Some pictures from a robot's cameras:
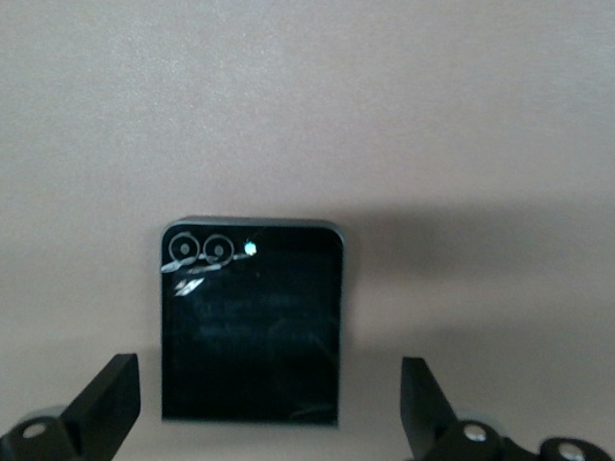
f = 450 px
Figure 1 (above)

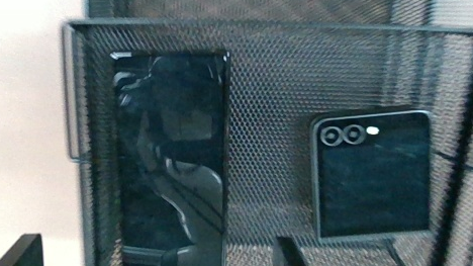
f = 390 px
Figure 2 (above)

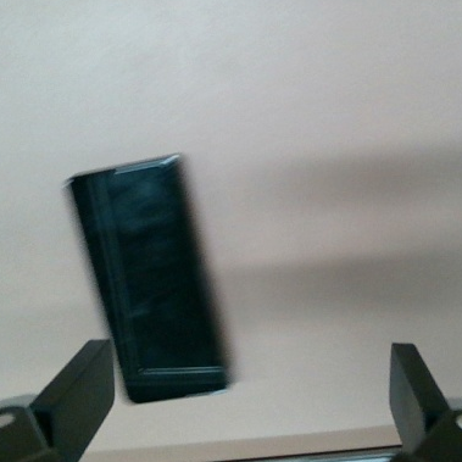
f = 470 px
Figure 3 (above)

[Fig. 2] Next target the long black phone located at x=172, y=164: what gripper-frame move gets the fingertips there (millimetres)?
right by 2 millimetres, up by 12 millimetres, forward by 85 millimetres

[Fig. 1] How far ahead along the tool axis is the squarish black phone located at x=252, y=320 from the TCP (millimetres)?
18 millimetres

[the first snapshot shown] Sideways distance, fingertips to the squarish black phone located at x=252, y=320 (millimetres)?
left by 10 millimetres

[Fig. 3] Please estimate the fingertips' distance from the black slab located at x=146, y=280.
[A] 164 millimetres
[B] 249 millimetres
A

